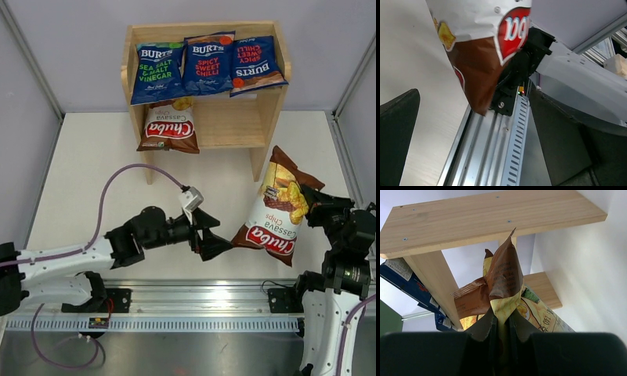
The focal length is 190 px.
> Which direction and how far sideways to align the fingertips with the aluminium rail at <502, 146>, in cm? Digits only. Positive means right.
5.0
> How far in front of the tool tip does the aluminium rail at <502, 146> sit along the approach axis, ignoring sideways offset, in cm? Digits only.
4.9
